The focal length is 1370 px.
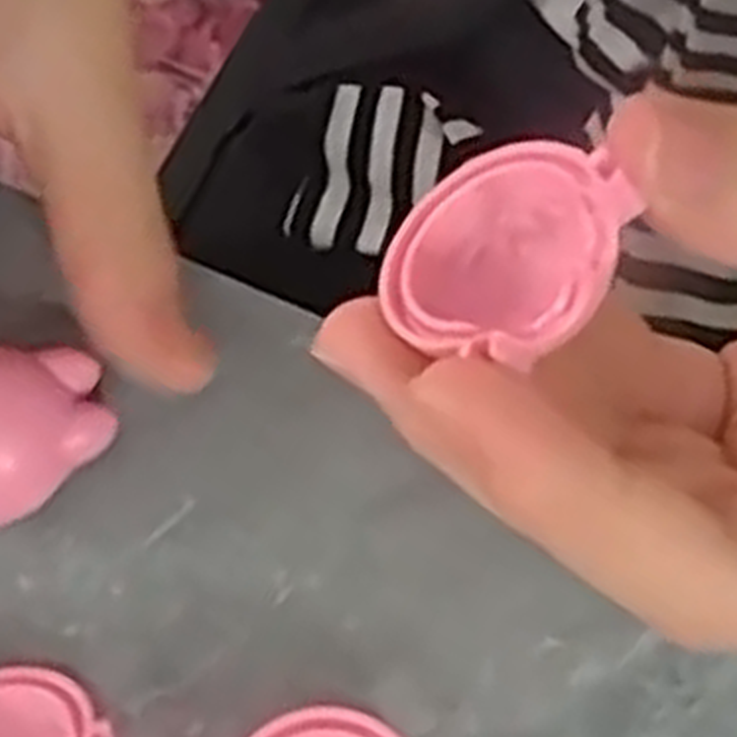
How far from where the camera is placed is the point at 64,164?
223 mm

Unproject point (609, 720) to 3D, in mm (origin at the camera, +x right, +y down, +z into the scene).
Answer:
(36, 53, 207)

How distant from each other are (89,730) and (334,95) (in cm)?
26.9

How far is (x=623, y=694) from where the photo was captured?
0.682ft

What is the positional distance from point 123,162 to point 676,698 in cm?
12.2

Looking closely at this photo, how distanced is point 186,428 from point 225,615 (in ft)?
0.105

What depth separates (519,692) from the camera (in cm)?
21.0

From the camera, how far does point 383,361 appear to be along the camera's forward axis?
15.7 centimetres

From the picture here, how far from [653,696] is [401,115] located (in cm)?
24.7

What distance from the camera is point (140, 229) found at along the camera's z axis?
223 mm

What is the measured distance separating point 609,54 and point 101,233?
15.1 centimetres

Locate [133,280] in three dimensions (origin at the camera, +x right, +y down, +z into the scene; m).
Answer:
(-0.038, -0.014, 0.222)

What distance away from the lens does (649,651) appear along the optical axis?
0.689 ft

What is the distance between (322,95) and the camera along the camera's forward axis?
43.0cm

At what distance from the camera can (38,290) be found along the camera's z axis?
24.6cm

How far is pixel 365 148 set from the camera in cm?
41.7

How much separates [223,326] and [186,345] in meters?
0.014

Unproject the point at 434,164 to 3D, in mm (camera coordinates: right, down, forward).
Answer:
(20, -62, 411)
